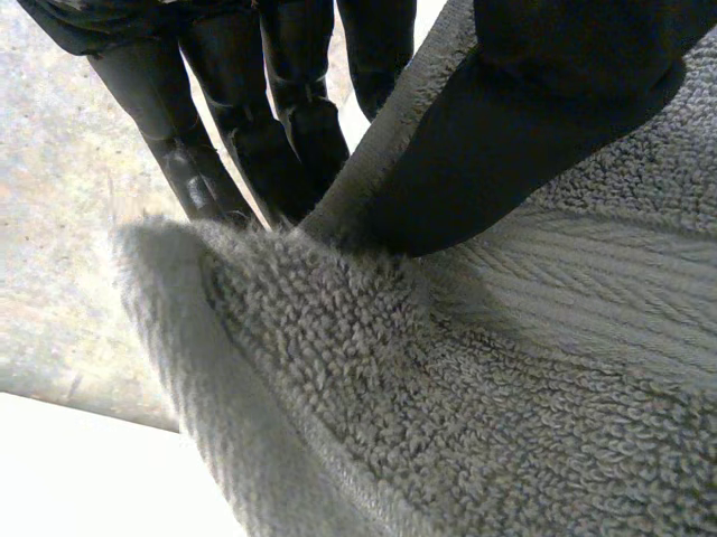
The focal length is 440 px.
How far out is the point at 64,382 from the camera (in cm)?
51.7

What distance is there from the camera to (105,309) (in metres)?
0.514

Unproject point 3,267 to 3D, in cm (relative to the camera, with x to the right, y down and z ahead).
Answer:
(-38.0, -0.5, 46.5)

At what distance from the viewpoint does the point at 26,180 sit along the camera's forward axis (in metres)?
0.454

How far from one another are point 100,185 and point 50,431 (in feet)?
0.882

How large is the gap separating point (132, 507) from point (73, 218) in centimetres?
30.7

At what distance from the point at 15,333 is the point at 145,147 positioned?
9.99 inches

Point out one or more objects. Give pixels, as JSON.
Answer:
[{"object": "towel", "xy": [472, 392]}]

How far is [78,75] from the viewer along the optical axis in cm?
44.9

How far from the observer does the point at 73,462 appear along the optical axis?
43.6 centimetres

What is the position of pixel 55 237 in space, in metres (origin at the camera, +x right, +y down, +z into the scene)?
(-0.333, -0.038, 0.477)

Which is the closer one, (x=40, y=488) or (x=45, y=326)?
(x=40, y=488)

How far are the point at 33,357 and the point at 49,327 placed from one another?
0.132 ft

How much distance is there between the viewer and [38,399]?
510 millimetres

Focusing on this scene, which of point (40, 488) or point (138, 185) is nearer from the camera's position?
point (40, 488)

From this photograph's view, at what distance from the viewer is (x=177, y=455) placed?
1.708 ft

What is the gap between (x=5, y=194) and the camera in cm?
45.0
